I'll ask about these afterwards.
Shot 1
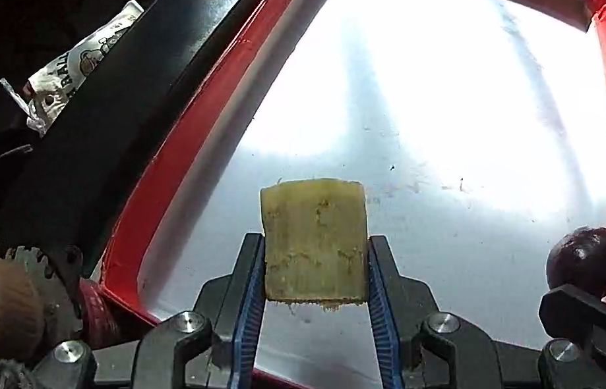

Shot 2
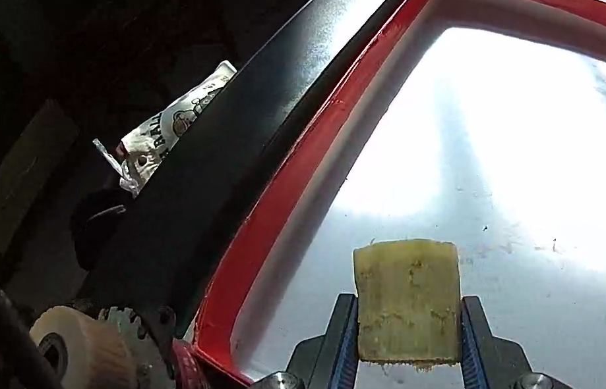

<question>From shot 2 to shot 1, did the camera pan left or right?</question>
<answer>Right.</answer>
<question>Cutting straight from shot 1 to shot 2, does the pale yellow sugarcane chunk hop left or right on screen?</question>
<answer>Right.</answer>
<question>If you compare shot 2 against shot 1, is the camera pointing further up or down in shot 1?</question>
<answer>Down.</answer>
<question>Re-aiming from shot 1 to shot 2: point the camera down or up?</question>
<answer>Up.</answer>
